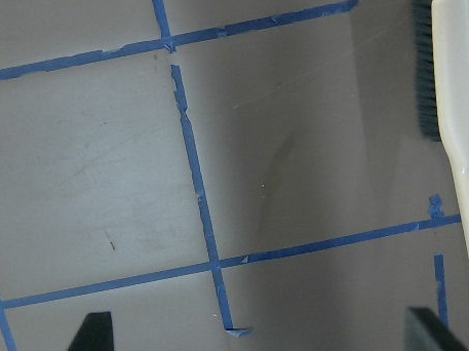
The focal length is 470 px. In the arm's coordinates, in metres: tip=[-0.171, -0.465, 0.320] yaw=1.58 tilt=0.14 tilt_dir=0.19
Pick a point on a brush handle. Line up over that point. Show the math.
Brush handle: at (454, 6)
Going straight down, the gripper lands at: (222, 130)
Gap right in the image ≈ 0.199 m
Gap up in the image ≈ 0.117 m
Image right, in the arm's axes = (cos(yaw), sin(yaw)) = (cos(1.58), sin(1.58)) = (-0.009, 1.000)
Image up, in the arm's axes = (-sin(yaw), cos(yaw)) = (-1.000, -0.009)
Move = gap right * image right + gap up * image up = 0.199 * (-0.009, 1.000) + 0.117 * (-1.000, -0.009) = (-0.119, 0.198) m
Goal = tip + move = (-0.171, -0.465) + (-0.119, 0.198) = (-0.290, -0.267) m
Distance to move = sqrt((-0.119)^2 + 0.198^2) = 0.231 m
Lined up before the move (within 0.02 m)? 0.231 >= 0.02, so no
